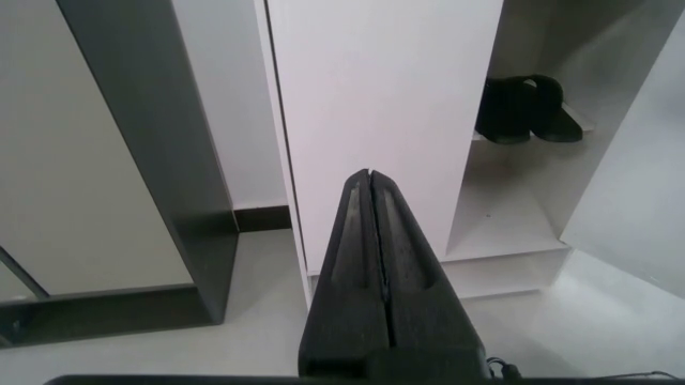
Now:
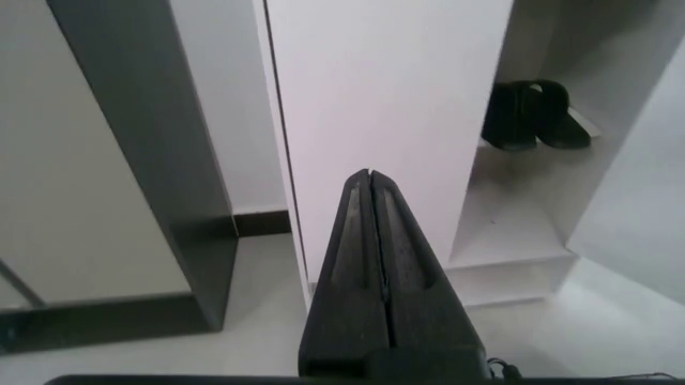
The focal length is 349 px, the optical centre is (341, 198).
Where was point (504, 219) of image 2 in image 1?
[500, 213]
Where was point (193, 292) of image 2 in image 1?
[195, 284]
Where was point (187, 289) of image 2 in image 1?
[190, 281]
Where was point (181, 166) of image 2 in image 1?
[183, 161]
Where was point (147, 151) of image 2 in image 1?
[150, 146]
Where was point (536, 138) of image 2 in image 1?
[530, 132]
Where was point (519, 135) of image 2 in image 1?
[513, 129]
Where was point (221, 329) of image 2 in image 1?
[222, 322]
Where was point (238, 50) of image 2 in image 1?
[238, 48]
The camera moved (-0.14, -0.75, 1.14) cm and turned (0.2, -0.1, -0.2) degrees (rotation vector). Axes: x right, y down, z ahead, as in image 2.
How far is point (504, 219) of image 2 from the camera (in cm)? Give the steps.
Match in image 1: (500, 213)
Lens distortion: small
With the camera's turn undone = (500, 213) rotated by (-0.2, 0.1, 0.2) degrees = (501, 215)
Disparity in y = 215 - 219 = -4 px, too small to triangulate
Estimated depth ≈ 63.2 cm
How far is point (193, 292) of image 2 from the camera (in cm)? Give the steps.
Match in image 1: (195, 284)
Lens distortion: small
With the camera's turn undone = (195, 284) rotated by (-0.2, 0.1, 0.2) degrees = (195, 285)
Disparity in y = 285 - 292 = -7 px, too small to triangulate
Estimated depth ≈ 54.4 cm
